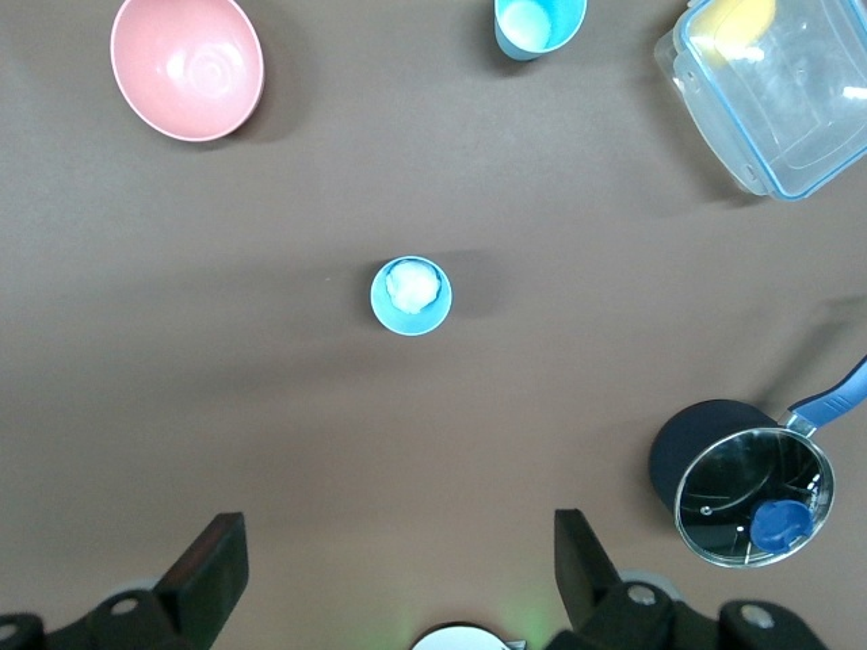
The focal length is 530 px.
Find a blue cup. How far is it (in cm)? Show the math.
Location: (531, 27)
Opposite edges: (495, 30), (577, 30)
Span in the image = 577 - 495 = 82 px
True span: about 7.2 cm
Distance = focal length * true span / span in the image = 530 * 7.2 / 82 = 46.5 cm
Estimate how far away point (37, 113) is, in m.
0.527
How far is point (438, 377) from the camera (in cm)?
60.5
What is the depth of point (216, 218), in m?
0.556
